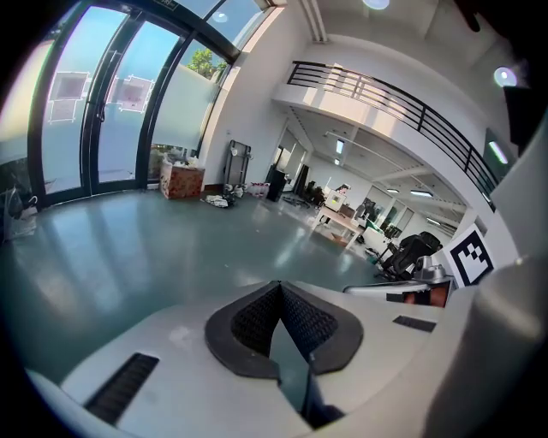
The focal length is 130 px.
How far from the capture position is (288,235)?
7.007 ft

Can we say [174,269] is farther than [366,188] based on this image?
No

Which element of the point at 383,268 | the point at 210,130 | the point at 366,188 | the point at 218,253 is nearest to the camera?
the point at 218,253

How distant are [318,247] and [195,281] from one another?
6.186 ft

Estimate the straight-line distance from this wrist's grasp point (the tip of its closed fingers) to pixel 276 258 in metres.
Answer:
1.451

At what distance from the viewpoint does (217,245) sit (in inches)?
50.33

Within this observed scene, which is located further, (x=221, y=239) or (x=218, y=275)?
(x=221, y=239)

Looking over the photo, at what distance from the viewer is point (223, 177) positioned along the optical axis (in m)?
2.679

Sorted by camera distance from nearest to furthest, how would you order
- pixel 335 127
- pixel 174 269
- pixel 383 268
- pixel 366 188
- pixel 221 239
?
pixel 174 269
pixel 221 239
pixel 383 268
pixel 335 127
pixel 366 188

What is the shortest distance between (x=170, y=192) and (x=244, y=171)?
1737 mm

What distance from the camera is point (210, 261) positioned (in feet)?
3.518

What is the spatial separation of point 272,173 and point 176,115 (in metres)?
3.473

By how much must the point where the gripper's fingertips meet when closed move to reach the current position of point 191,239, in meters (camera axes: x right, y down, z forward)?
(-0.897, 0.184, 1.074)

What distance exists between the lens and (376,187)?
18.280ft

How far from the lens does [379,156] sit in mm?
3228

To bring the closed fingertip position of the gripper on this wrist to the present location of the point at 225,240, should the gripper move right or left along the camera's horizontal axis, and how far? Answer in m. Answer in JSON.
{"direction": "left", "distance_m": 0.602}

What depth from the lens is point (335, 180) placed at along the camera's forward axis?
635.4 cm

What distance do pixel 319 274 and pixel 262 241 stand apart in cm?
84.8

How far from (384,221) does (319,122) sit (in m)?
5.817

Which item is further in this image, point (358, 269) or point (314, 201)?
point (314, 201)

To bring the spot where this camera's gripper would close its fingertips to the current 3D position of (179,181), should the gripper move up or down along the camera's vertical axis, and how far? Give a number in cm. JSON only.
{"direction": "up", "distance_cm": 58.5}

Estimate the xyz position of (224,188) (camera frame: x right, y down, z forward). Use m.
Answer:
(-1.114, -0.599, 2.585)

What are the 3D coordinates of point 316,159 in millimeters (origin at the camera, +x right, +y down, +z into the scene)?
(2060, -3082, 6465)

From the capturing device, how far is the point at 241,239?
1554 millimetres

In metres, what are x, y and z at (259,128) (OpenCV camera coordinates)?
(-0.456, -2.151, 2.785)

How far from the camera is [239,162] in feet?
8.884

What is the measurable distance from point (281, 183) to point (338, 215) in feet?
7.125
